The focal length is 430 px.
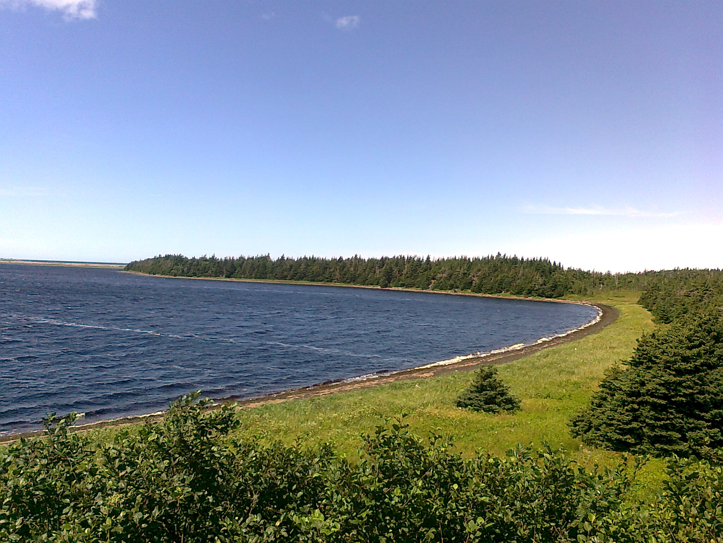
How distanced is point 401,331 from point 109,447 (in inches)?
2846

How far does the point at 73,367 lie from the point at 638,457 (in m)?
49.2

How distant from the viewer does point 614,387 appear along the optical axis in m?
19.4

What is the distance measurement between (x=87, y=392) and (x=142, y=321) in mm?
41433

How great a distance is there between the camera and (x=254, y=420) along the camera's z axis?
26344mm

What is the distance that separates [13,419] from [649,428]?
38.0 metres

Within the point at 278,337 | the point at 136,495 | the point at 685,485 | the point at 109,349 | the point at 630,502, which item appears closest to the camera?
the point at 136,495

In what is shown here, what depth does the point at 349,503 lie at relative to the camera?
5.82 metres

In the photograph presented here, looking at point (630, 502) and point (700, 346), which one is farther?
point (700, 346)

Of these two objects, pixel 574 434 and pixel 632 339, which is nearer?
pixel 574 434

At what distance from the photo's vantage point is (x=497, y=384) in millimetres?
27078

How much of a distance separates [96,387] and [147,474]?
3787 centimetres

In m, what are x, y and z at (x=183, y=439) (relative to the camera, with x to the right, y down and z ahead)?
(-2.80, 2.65, 6.70)

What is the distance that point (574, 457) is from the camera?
17375mm

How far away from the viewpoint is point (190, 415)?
713cm

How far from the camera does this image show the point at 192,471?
6.50m

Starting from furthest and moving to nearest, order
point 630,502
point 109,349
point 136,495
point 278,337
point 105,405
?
point 278,337 → point 109,349 → point 105,405 → point 630,502 → point 136,495

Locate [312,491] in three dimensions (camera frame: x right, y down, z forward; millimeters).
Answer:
(-791, 3573, 6934)

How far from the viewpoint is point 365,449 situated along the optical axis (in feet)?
25.6

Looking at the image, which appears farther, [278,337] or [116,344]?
[278,337]

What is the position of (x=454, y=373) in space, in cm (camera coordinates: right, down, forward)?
(935, 1028, 4297)

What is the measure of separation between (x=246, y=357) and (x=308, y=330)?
23903 mm

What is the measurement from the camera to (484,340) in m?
71.5
